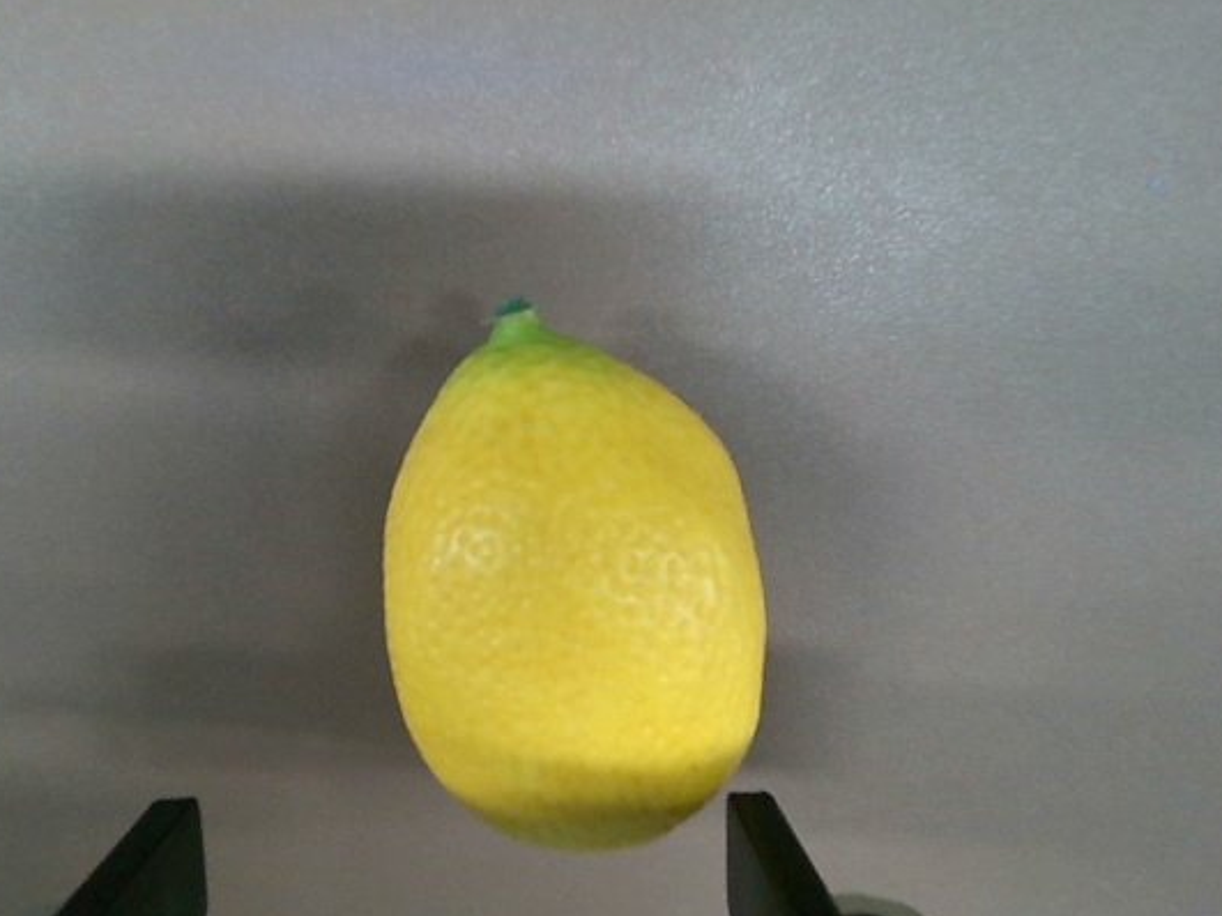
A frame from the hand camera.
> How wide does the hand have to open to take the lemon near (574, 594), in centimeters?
6.5
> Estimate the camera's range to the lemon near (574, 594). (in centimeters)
12.2
